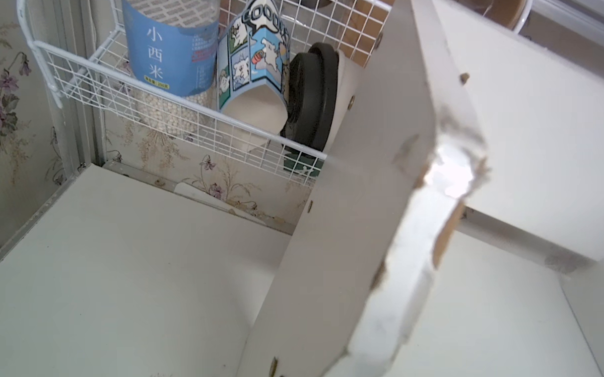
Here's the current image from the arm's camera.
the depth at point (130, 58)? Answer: 240 millimeters
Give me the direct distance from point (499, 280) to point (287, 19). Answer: 236 millimeters
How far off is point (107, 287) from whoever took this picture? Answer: 381 millimeters
